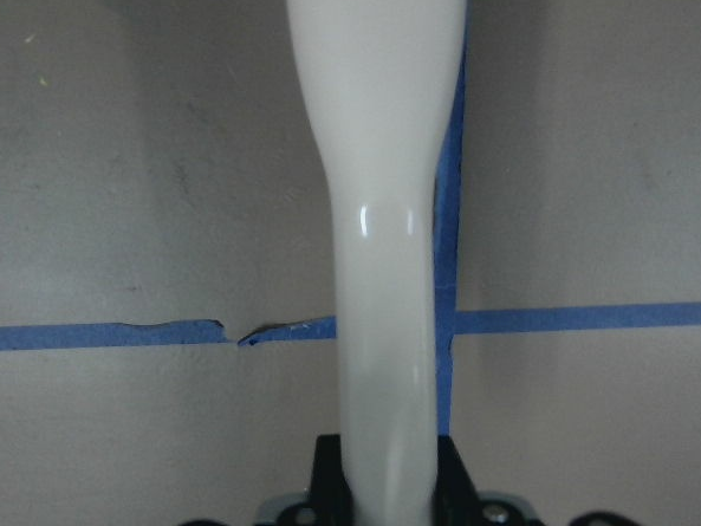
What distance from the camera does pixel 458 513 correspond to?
0.121m

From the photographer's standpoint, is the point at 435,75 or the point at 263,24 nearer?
the point at 435,75

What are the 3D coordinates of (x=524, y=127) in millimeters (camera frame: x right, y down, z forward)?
(59, -46, 189)

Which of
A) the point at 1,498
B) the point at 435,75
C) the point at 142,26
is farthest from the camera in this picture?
the point at 1,498

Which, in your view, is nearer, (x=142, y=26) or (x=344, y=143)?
(x=344, y=143)

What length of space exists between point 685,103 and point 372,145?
0.134m

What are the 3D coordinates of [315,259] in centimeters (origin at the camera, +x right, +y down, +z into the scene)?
(-1.3, -0.1, 20.1)

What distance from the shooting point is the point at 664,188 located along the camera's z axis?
19.8 cm

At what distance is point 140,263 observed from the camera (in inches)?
7.81

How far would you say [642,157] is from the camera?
19.4cm

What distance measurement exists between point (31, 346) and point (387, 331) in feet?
0.514

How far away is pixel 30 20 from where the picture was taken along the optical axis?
0.171m

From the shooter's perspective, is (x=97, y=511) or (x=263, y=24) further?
(x=97, y=511)

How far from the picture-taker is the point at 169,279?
0.660 ft

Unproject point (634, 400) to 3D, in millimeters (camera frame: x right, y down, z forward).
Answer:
(118, 57, 228)

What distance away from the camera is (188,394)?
21.7 centimetres

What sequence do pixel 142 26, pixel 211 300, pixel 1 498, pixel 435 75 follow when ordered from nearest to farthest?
pixel 435 75 < pixel 142 26 < pixel 211 300 < pixel 1 498

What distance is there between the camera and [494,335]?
0.215 metres

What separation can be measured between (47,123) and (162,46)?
0.047 meters

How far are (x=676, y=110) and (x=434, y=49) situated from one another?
0.120 m

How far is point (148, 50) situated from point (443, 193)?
0.108 meters

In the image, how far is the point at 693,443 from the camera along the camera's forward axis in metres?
0.237

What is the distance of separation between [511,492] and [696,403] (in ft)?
0.283
